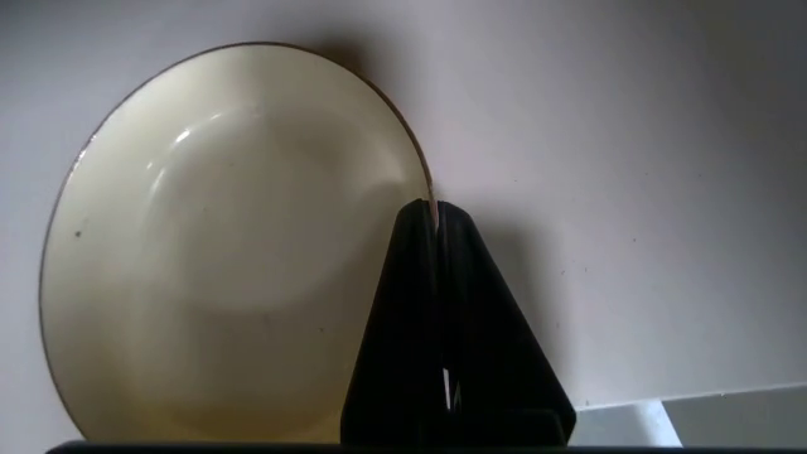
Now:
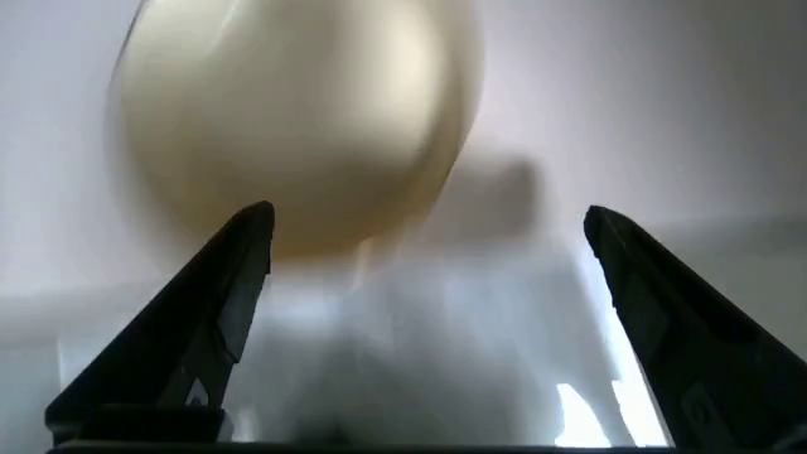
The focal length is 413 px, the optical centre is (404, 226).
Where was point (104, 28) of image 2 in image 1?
[54, 168]
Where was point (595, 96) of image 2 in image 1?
[600, 230]
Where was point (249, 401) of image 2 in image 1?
out of view
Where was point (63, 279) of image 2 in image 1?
out of view
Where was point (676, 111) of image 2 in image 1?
[707, 246]
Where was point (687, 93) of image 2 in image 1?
[718, 224]
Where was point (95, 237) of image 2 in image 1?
[27, 405]
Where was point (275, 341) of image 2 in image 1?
out of view
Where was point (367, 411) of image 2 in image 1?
out of view
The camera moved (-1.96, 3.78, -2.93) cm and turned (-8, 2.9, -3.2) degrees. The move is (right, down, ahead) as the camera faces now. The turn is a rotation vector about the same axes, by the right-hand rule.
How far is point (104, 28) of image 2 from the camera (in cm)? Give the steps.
Match in image 1: (54, 168)
Lens distortion: small
With the camera's turn undone = (54, 168) rotated by (8, -2.9, 3.2) degrees = (9, 81)
Disparity in x = 9 - 104 = -95 px
Pixels from centre = 9 - 404 = -395 px
Depth = (focal length * move right - pixels from centre * move ahead) / disparity = (413 * (-1.96) - (-395) * (-2.93)) / (-95) = (-809.48 - 1157.35) / (-95) = -1966.83 / (-95) = 20.7 cm
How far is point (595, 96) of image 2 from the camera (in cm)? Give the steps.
Match in image 1: (600, 230)
Lens distortion: small
With the camera's turn undone = (600, 230) rotated by (8, -2.9, 3.2) degrees = (577, 183)
Disparity in y = 183 - 96 = 87 px
Pixels from centre = 183 - 226 = -43 px
Depth = (focal length * move down - pixels from centre * move ahead) / disparity = (413 * 3.78 - (-43) * (-2.93)) / 87 = (1561.14 - 125.99) / 87 = 1435.15 / 87 = 16.5 cm
